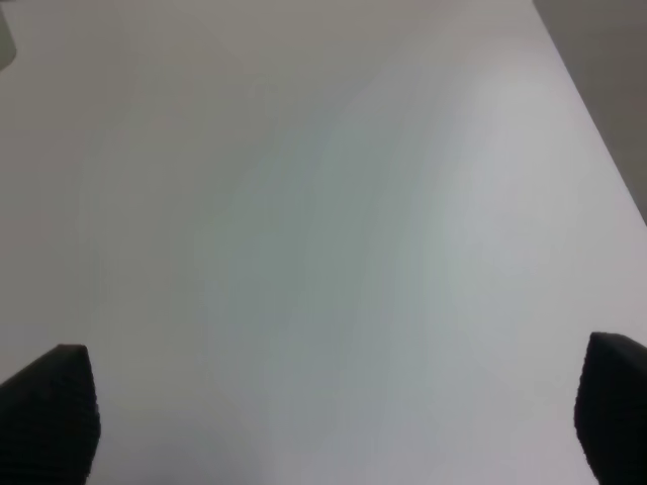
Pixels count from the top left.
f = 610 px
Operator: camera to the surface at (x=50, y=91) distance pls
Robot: 485 millimetres
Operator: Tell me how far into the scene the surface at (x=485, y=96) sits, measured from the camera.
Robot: 486 millimetres
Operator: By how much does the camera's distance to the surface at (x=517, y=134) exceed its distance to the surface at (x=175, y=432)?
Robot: 143 millimetres
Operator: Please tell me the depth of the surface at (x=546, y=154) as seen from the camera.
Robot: 445 millimetres
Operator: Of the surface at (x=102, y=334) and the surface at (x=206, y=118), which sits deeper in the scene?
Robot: the surface at (x=206, y=118)
